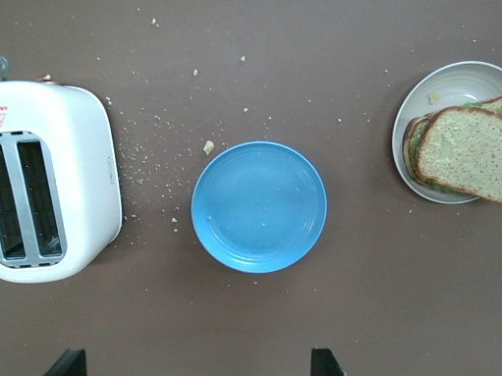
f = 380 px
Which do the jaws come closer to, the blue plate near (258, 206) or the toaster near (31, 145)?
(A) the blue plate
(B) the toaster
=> B
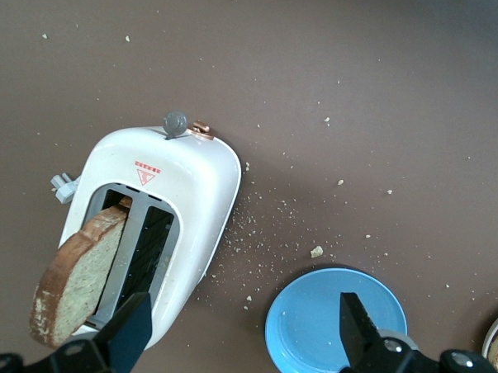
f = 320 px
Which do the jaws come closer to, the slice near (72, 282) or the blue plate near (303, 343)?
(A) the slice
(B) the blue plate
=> A
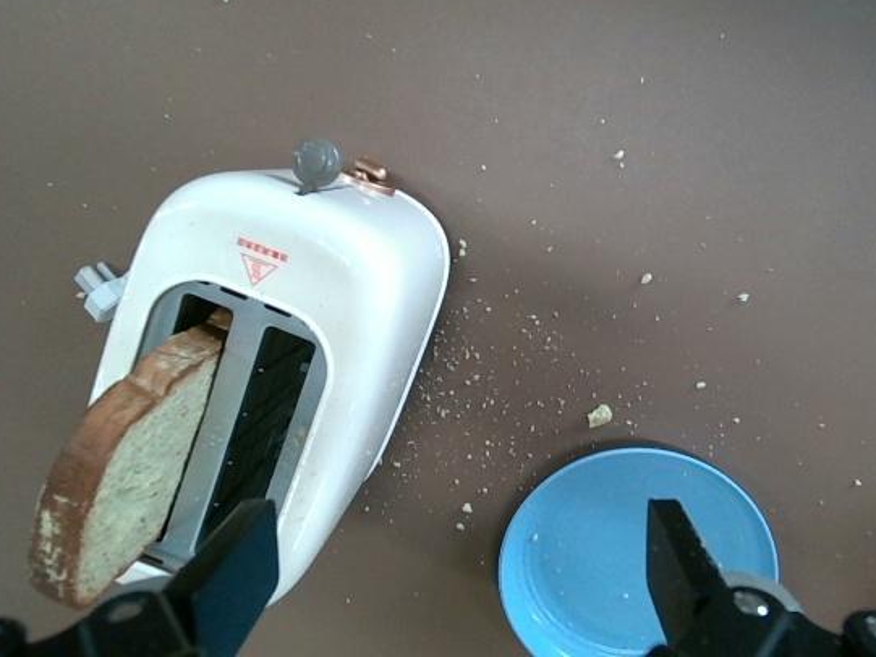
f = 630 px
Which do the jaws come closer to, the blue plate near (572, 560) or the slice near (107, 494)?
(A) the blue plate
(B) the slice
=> B
